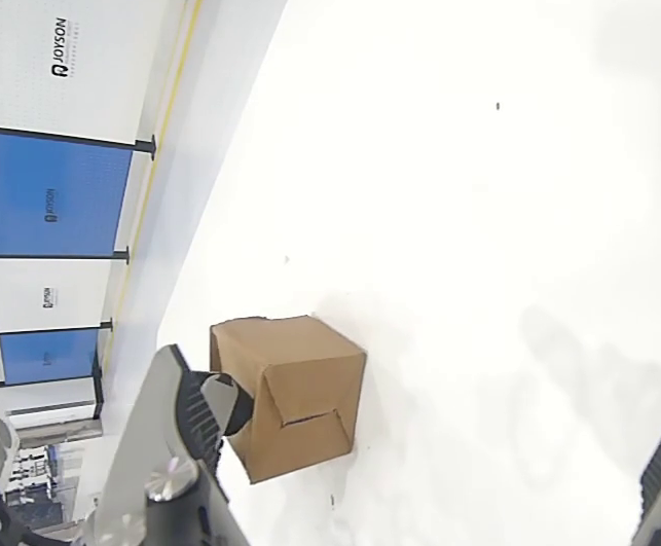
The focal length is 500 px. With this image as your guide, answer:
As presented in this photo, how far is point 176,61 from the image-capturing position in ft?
11.749

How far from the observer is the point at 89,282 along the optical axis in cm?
493.4

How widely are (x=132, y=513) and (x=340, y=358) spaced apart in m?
0.251

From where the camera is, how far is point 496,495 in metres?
0.237

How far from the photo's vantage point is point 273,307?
1.576ft

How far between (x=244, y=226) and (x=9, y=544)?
33.9 centimetres

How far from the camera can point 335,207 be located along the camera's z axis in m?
0.381

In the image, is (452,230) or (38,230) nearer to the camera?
(452,230)

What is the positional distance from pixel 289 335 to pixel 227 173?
11.09 inches

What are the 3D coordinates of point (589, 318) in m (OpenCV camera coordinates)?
(0.111, 0.018, 0.196)

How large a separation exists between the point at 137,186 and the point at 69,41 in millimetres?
1277

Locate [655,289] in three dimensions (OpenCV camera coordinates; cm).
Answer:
(12.5, 0.5, 17.2)

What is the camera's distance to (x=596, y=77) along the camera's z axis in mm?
198

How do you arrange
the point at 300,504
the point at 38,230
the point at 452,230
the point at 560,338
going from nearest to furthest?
the point at 560,338 → the point at 452,230 → the point at 300,504 → the point at 38,230

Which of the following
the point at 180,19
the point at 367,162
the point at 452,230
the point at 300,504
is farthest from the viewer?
the point at 180,19

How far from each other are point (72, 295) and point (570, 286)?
5.375m

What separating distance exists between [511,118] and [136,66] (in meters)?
3.783

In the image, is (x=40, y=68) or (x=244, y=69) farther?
(x=40, y=68)

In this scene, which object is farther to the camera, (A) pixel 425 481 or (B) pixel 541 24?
(A) pixel 425 481

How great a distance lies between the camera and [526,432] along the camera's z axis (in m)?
0.222

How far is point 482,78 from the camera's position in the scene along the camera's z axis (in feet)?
0.836

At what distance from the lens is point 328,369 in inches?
12.97

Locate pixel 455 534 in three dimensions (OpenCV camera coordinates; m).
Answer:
(0.072, 0.148, 0.261)
